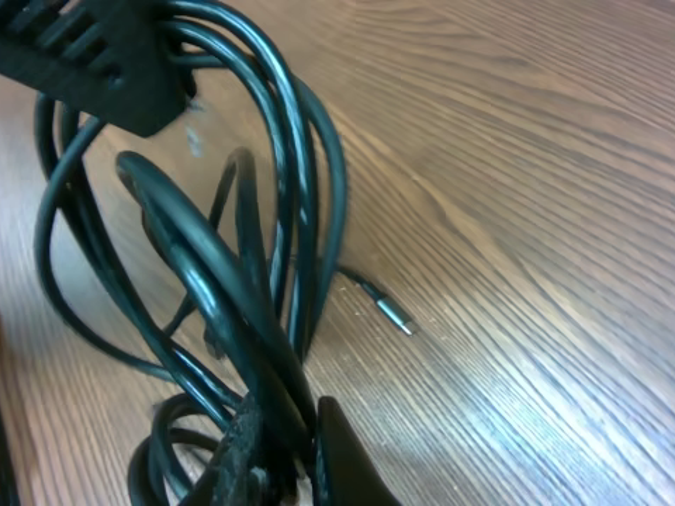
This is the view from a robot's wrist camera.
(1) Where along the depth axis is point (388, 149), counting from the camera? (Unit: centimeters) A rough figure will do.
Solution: 35
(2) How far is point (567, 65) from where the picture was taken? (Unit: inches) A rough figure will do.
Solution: 13
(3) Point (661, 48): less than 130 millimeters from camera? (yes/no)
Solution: No
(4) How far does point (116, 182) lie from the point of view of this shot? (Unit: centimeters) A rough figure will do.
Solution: 42
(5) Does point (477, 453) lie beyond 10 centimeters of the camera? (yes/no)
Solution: Yes
